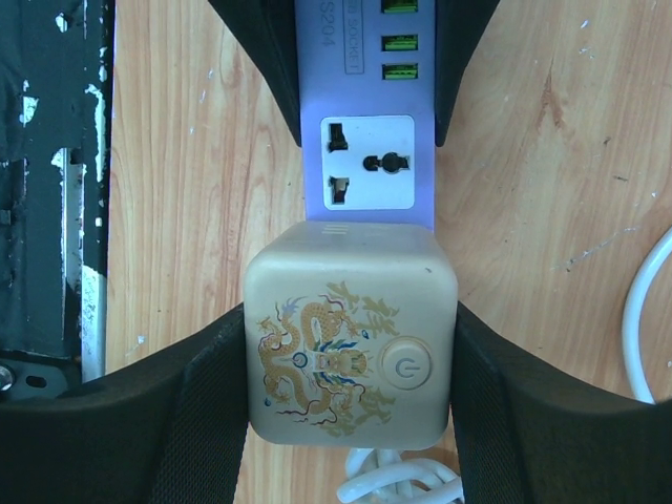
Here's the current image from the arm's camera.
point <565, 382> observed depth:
0.078 m
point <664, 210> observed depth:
0.196 m
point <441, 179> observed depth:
0.207 m
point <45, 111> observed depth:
0.226 m
